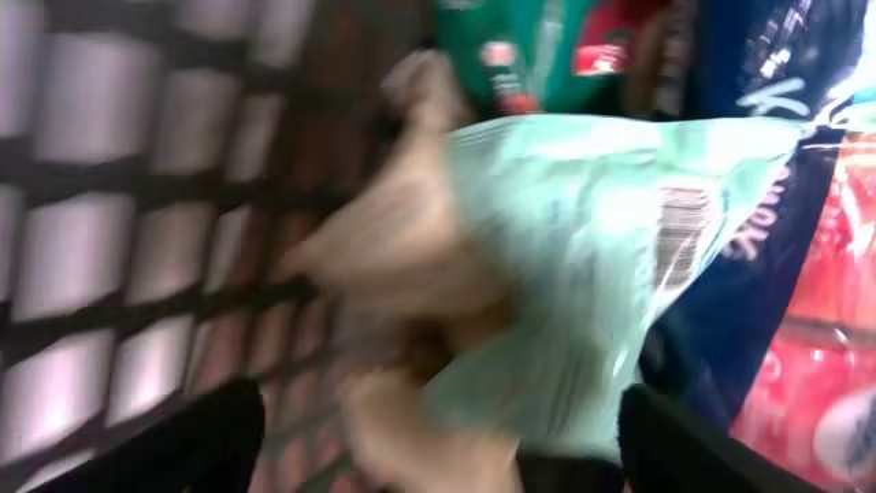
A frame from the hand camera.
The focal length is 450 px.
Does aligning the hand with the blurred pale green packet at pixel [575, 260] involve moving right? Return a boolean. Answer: true
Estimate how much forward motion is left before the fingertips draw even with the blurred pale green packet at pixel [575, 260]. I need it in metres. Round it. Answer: 0.03
